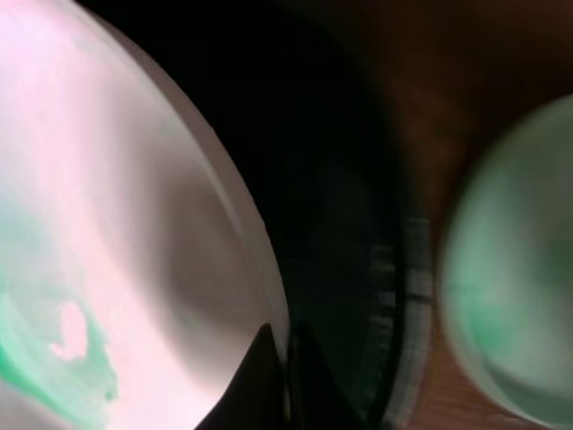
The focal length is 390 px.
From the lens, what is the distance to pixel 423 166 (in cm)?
20.3

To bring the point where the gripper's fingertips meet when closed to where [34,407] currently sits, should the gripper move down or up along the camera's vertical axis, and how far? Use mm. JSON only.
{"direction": "down", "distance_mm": 35}

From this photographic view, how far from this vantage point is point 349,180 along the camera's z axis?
19.4cm

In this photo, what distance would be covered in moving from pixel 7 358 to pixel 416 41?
8.80 inches

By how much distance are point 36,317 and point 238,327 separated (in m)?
0.074

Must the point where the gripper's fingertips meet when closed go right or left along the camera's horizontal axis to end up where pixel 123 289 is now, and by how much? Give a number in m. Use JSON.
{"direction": "left", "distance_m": 0.048}

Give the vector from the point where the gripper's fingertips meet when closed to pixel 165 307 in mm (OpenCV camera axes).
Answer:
(-34, -6, 22)

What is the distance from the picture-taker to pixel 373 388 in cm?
20.9

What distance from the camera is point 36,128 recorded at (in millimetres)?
111

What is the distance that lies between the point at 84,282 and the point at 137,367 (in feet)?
0.105

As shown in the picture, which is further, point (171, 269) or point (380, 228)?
point (380, 228)

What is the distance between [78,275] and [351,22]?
0.537 feet

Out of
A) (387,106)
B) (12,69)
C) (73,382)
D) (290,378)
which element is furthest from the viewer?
(387,106)

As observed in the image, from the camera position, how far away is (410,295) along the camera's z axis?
20.7 centimetres

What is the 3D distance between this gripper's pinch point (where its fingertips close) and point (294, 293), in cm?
10.0

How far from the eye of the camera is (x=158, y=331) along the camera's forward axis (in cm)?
11.9

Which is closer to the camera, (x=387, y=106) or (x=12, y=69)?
(x=12, y=69)

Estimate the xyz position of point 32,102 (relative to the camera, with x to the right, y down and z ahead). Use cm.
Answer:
(-7.3, -3.3, 10.9)

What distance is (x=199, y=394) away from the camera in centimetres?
11.8

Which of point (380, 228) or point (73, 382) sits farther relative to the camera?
point (380, 228)

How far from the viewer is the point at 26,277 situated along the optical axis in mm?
127

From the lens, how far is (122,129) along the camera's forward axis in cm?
10.6

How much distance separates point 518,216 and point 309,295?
12.5 centimetres

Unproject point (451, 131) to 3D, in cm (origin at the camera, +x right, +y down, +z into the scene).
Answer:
(8.6, -4.3, 20.4)

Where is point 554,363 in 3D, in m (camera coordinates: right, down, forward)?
(0.159, 0.088, 0.231)

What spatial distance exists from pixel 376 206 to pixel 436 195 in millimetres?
35

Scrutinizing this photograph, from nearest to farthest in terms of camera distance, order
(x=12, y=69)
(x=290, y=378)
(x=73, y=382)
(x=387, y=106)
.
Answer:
1. (x=290, y=378)
2. (x=12, y=69)
3. (x=73, y=382)
4. (x=387, y=106)
